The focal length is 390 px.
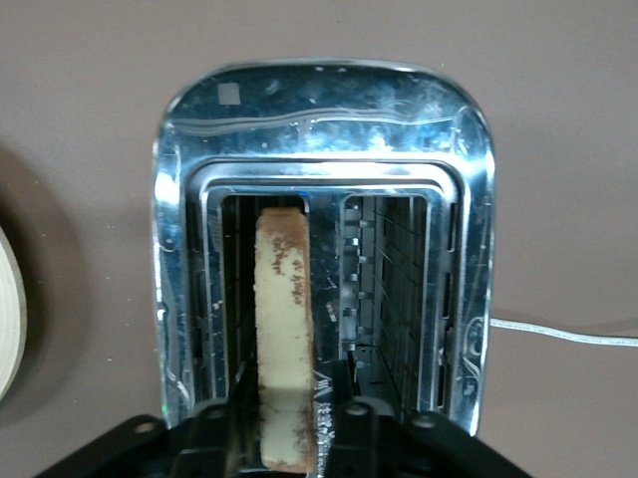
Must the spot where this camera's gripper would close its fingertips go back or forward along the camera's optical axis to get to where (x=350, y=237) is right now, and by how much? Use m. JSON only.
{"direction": "forward", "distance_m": 0.112}

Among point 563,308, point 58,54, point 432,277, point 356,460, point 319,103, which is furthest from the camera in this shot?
point 563,308

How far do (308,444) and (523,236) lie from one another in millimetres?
296

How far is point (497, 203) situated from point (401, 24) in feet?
0.575

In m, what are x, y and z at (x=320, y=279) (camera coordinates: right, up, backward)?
(0.000, -0.017, -0.168)

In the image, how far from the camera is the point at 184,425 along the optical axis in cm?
11.9

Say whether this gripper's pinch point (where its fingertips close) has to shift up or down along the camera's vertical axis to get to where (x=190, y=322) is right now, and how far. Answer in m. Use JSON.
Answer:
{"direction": "up", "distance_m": 0.024}

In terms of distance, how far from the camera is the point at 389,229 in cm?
25.3

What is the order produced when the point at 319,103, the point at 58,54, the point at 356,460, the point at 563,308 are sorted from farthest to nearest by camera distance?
the point at 563,308
the point at 58,54
the point at 319,103
the point at 356,460

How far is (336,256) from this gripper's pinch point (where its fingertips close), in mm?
56

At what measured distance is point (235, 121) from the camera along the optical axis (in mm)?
156

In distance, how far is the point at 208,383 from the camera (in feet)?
0.582

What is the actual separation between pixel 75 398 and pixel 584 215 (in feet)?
1.665

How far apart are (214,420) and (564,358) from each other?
0.375 m

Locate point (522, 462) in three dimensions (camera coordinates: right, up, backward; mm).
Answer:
(204, -225, -387)

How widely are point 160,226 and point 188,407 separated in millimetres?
84

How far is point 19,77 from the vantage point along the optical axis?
1.051 ft

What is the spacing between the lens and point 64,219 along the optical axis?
13.39 inches

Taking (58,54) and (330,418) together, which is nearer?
(330,418)

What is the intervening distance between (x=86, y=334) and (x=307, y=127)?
322 mm

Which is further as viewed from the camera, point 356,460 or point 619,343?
point 619,343

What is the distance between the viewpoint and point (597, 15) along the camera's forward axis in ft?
1.050

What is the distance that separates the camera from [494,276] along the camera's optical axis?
0.355m

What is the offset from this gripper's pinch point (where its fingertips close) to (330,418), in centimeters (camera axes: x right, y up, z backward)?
(1.5, -2.4, -1.7)

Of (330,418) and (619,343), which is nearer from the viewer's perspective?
(330,418)

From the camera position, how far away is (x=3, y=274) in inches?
12.09

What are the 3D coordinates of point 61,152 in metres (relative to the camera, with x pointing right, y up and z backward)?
(-0.225, 0.076, -0.331)
